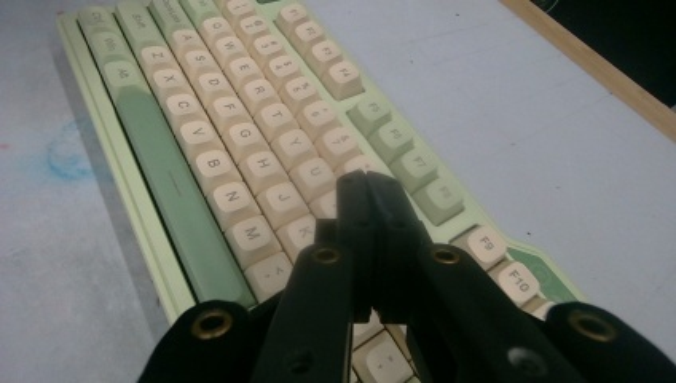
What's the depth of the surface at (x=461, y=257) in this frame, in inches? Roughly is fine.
3in

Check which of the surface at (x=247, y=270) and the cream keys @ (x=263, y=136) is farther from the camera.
the cream keys @ (x=263, y=136)

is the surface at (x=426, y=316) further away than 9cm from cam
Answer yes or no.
no

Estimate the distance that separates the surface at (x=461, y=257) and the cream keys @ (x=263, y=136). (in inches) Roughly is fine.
5in

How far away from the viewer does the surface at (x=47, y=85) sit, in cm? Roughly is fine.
19cm

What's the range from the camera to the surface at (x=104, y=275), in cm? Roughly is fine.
15cm

